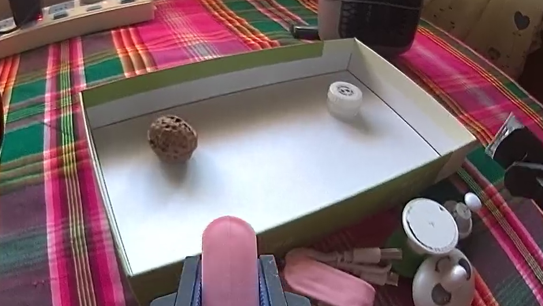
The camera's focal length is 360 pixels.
1 centimeter of clearance, enough for the walnut? Answer in JSON.
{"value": false}
What distance separates the walnut from the camera (cm)? Answer in JSON.
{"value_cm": 20.4}
